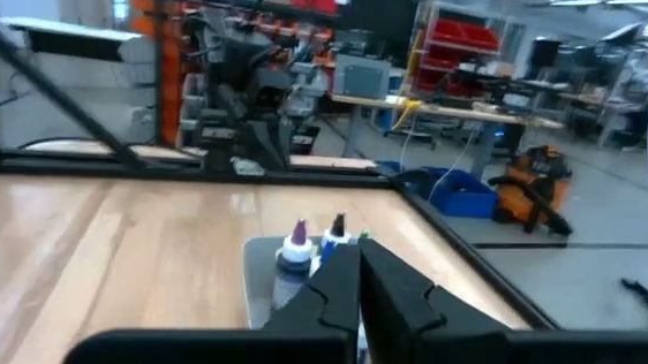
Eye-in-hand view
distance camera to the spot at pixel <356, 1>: 3.69 m
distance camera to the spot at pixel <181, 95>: 2.37 m
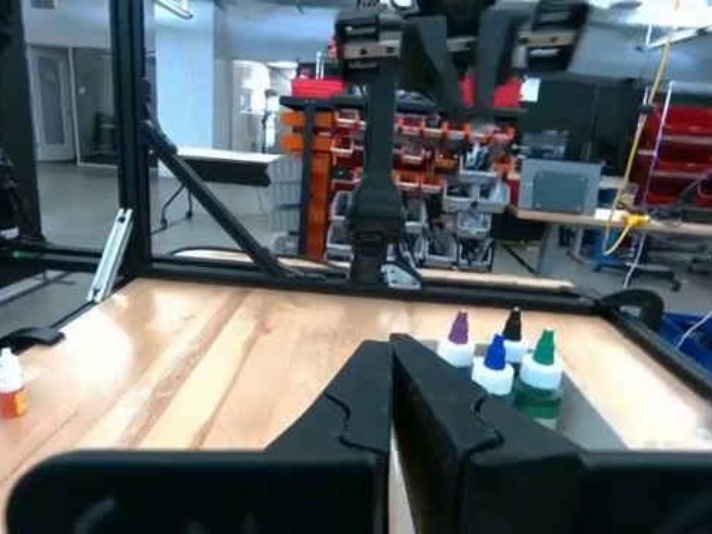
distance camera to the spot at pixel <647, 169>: 3.53 m
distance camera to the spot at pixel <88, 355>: 0.49 m
